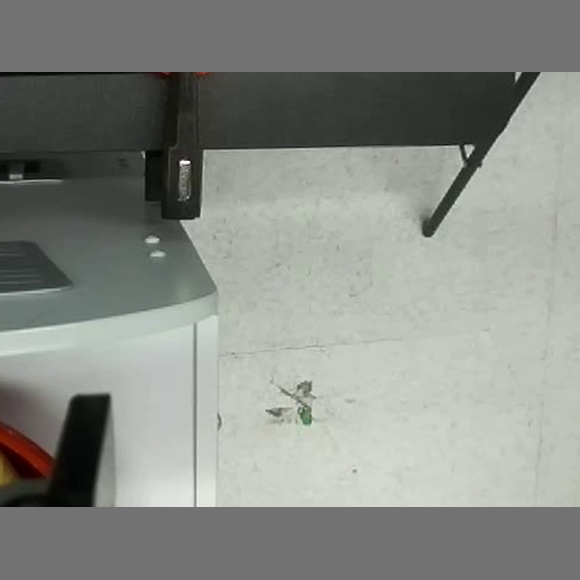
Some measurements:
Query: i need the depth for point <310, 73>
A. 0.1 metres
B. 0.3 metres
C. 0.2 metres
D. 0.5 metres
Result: D
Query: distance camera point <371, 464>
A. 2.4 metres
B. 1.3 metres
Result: B
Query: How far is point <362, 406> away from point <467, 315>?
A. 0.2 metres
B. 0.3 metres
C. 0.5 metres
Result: A
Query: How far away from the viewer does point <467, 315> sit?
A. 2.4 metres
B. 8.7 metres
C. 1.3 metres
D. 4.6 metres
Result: C
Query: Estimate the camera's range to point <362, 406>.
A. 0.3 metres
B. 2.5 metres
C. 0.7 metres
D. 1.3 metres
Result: D
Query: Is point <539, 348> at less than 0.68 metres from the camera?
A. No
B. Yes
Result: A
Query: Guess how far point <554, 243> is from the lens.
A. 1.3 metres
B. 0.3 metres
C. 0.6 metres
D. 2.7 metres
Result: A
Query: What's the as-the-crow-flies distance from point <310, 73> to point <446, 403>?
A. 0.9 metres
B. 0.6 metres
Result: A
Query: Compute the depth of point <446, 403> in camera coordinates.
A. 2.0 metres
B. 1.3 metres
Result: B
